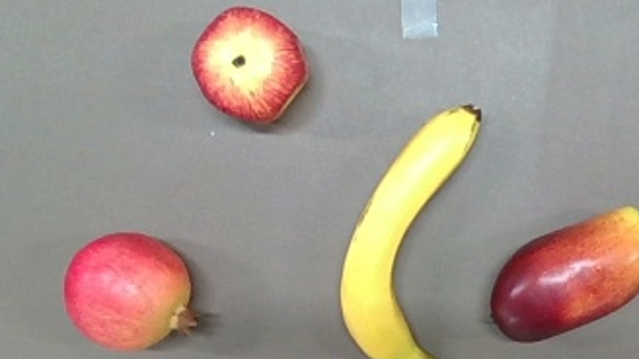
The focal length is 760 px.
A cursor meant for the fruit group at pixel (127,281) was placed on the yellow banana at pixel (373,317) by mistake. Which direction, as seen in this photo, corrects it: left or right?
left
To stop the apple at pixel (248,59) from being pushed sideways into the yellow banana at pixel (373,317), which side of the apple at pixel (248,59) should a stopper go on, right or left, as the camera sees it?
right
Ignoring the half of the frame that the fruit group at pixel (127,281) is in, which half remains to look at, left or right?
right
